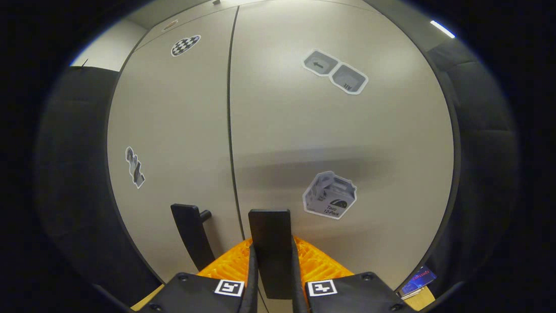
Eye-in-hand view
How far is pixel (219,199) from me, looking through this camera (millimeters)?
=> About 144 mm from the camera.
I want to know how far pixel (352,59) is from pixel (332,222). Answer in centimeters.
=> It's about 18.2 cm.
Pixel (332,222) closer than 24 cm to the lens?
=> yep
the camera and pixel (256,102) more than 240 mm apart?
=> nope
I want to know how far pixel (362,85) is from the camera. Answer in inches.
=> 4.9 in.
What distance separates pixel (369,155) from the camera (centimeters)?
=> Estimated at 12.6 cm.
